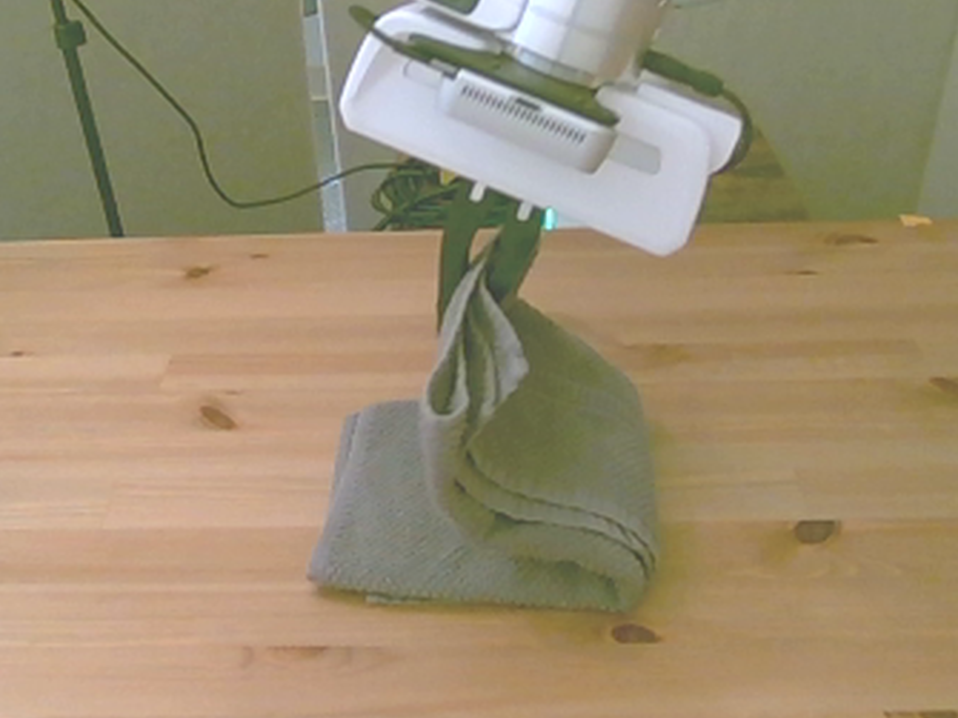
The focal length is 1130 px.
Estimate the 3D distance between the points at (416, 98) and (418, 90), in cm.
0.5
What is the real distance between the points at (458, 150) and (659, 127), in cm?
10.5
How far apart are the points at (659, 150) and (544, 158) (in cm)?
5.9
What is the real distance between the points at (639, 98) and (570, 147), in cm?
4.3
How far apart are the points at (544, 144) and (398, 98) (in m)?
0.081
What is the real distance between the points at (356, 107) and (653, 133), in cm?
15.7
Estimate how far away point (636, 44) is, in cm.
55.6
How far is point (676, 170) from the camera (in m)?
0.581
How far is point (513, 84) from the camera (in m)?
0.583
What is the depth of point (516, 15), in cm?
54.8
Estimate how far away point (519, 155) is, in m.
0.595
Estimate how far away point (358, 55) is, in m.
0.590
